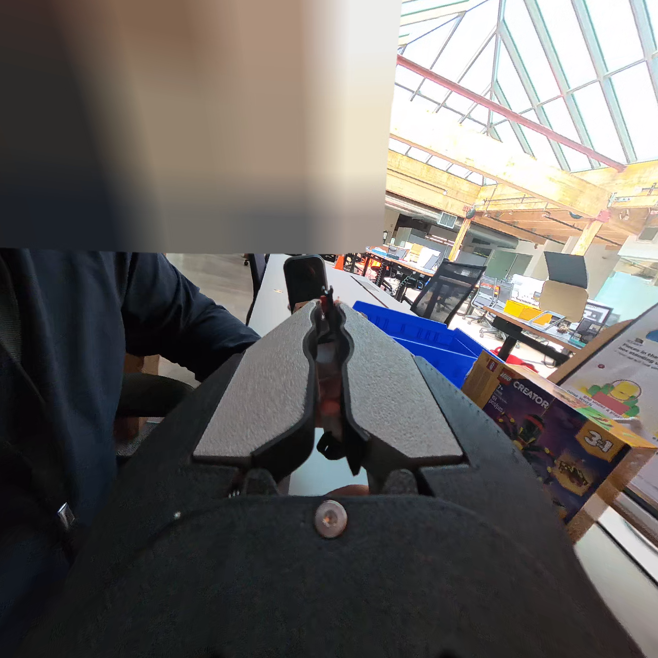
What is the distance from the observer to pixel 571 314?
1875 millimetres

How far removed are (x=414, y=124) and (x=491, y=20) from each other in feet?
6.249

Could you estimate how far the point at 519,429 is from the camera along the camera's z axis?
1.175 feet

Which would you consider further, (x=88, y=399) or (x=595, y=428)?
(x=595, y=428)

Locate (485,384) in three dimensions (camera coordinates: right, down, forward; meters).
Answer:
(0.237, 0.084, 0.418)

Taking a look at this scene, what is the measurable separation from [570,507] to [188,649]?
0.407m

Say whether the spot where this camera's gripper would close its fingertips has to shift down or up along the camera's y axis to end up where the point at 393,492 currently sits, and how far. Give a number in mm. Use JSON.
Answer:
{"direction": "down", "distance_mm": 48}

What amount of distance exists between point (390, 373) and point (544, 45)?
7.172 meters

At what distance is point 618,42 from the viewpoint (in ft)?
12.862

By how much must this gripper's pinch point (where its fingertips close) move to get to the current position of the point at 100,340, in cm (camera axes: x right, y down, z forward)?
(-20.0, 2.4, 8.9)

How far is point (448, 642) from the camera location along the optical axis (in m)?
0.038

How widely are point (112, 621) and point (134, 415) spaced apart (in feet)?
1.399

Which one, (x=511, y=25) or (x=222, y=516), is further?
(x=511, y=25)

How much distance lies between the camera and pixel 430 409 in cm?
7.6

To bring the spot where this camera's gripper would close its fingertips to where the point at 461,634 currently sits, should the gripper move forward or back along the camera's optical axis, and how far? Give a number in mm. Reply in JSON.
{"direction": "back", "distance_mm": 115}

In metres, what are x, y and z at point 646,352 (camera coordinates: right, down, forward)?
(0.422, 0.031, 0.367)

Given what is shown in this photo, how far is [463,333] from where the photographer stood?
67.9 centimetres

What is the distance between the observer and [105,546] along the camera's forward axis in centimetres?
4.9

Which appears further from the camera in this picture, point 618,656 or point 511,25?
point 511,25

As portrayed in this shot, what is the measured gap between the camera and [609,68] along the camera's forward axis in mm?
4221

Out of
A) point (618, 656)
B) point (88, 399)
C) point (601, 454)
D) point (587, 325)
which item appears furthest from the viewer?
point (587, 325)

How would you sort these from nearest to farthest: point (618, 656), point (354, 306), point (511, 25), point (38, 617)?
point (618, 656)
point (38, 617)
point (354, 306)
point (511, 25)

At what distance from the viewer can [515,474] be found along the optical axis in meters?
0.061

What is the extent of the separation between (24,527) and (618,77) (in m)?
7.311

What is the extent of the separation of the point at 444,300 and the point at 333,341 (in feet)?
5.224

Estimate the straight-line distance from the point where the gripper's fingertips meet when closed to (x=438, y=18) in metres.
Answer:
6.895

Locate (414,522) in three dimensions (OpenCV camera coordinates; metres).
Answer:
(0.015, 0.035, 0.049)
